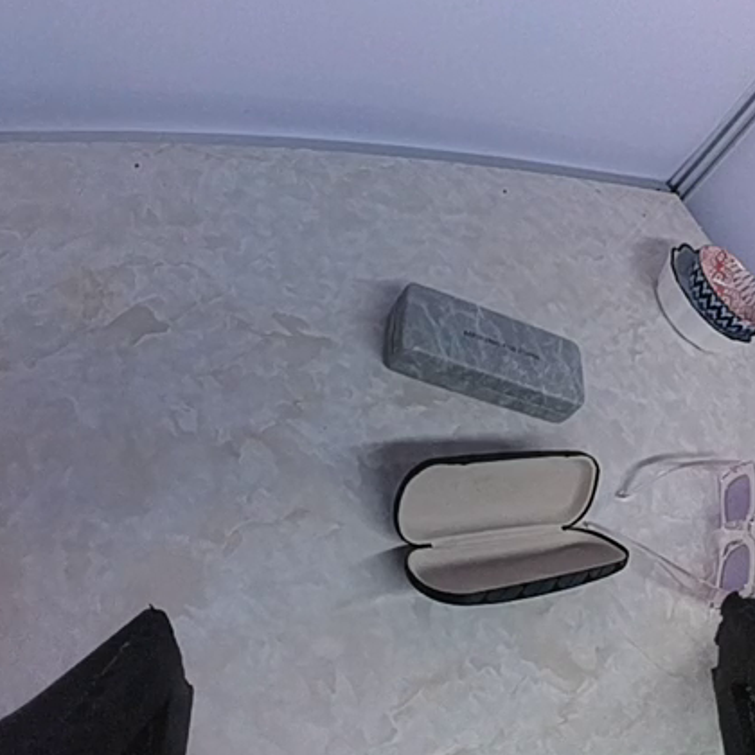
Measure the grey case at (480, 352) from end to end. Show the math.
Physical span ≈ 16.6 cm
Edges: (389, 321), (583, 388)
Span in pixels = √((583 - 389)² + (388 - 321)²) = 205 px
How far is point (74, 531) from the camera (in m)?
0.30
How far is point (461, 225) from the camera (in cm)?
61.7
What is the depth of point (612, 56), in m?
0.68
